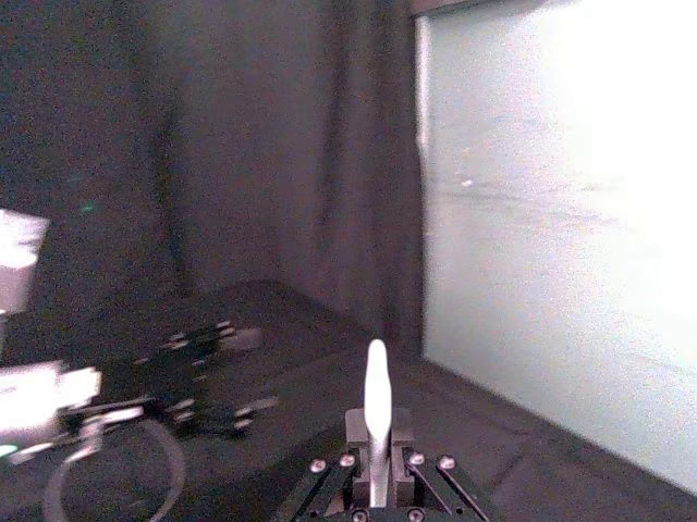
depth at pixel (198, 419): 12.4 inches.
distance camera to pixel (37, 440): 11.6 inches.
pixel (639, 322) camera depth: 24.8 inches.
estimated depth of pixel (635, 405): 26.1 inches.
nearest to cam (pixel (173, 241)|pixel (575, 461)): Pixel (575, 461).
